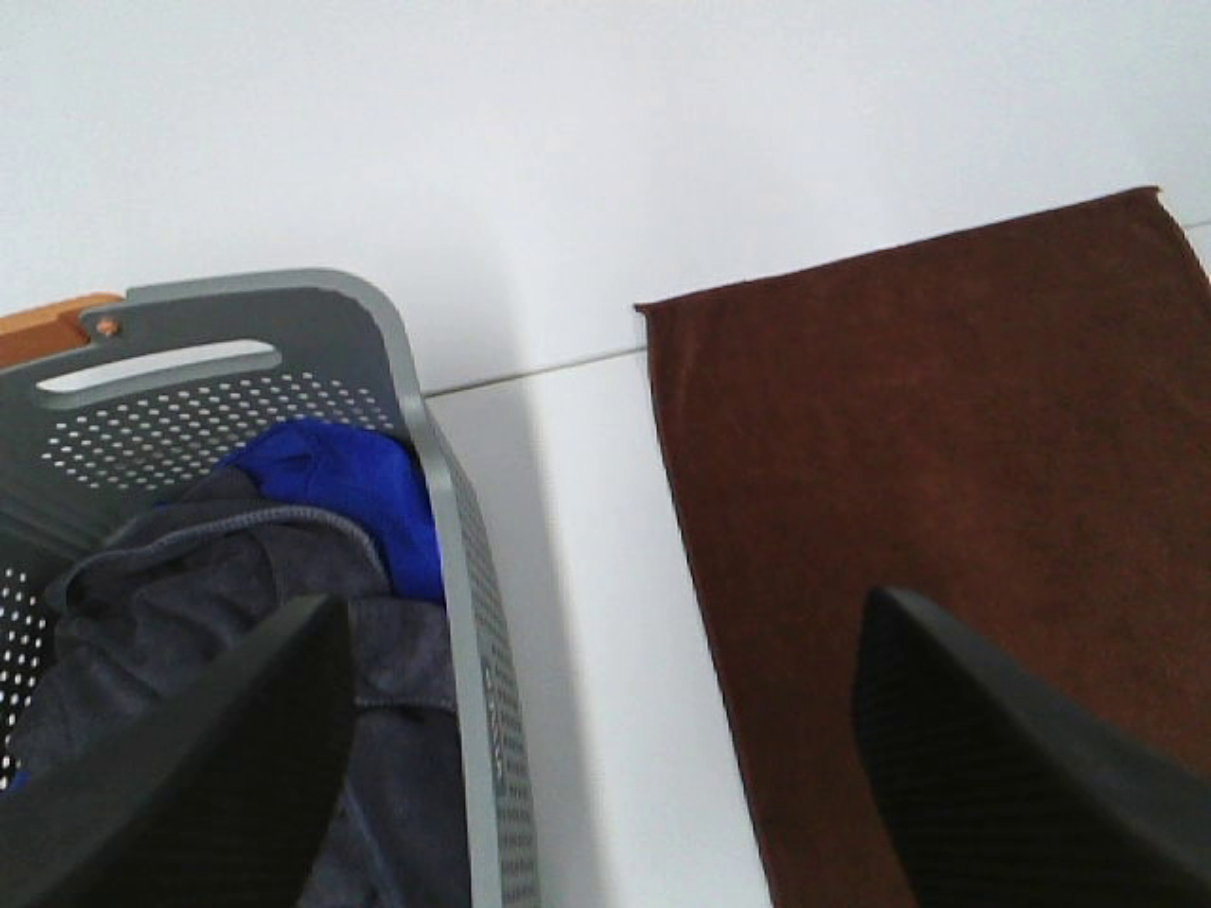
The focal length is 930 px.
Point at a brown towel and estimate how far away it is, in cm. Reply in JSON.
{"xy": [965, 417], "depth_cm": 53.0}
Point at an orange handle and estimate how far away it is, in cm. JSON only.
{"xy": [40, 331], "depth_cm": 39.7}
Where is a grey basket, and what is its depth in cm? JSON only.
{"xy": [89, 454], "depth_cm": 47.8}
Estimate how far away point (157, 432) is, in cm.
47.3
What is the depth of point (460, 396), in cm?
57.2
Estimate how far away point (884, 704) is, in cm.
11.1
